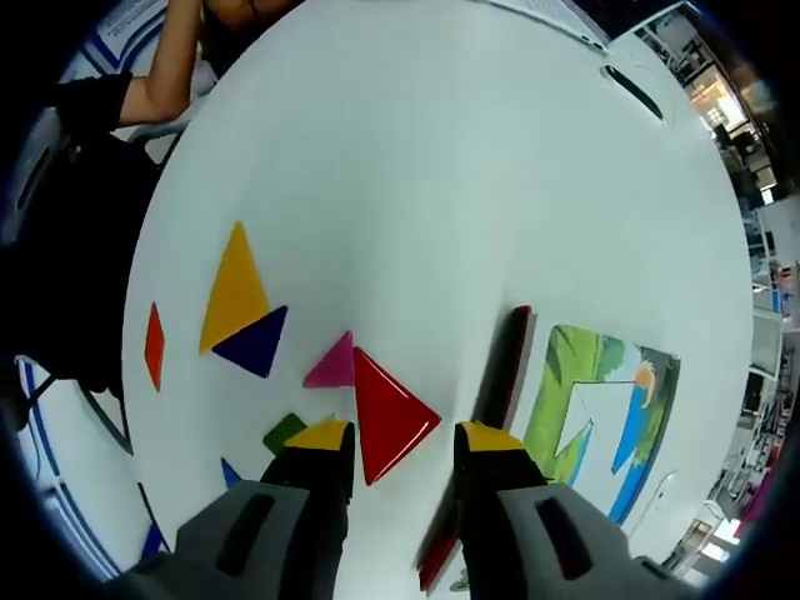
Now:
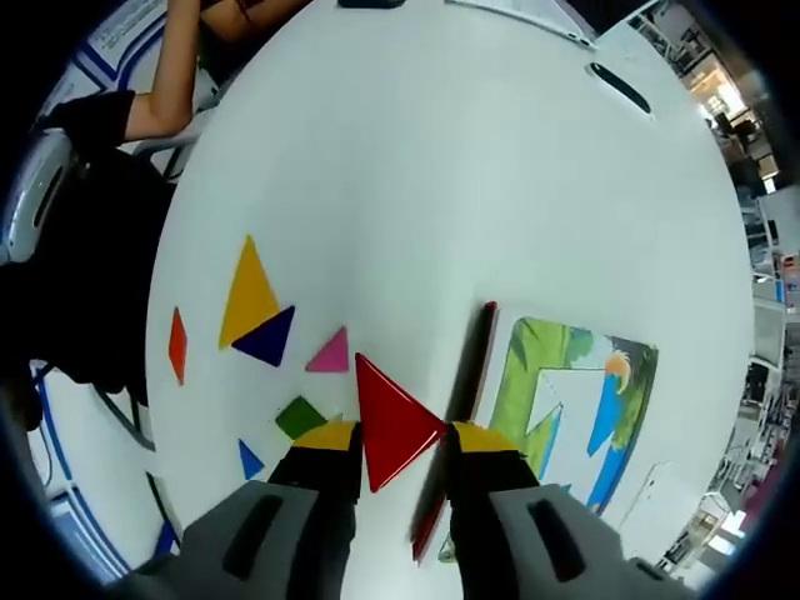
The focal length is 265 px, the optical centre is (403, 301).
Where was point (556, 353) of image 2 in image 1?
[590, 365]
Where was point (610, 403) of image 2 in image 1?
[636, 417]
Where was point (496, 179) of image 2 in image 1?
[523, 170]
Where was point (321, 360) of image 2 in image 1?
[321, 373]
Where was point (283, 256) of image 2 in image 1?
[276, 246]
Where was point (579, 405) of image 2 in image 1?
[608, 421]
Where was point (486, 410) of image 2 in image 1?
[519, 430]
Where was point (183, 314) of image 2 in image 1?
[160, 312]
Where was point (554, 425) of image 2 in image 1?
[583, 444]
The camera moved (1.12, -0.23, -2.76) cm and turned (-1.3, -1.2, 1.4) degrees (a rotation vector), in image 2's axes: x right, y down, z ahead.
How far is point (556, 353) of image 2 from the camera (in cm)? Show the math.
In image 1: (590, 365)
Lens distortion: too large to triangulate
Depth by eye ~ 14.4 cm
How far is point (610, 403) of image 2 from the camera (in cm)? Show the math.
In image 1: (636, 417)
Lens distortion: too large to triangulate
Depth by eye ~ 14.2 cm
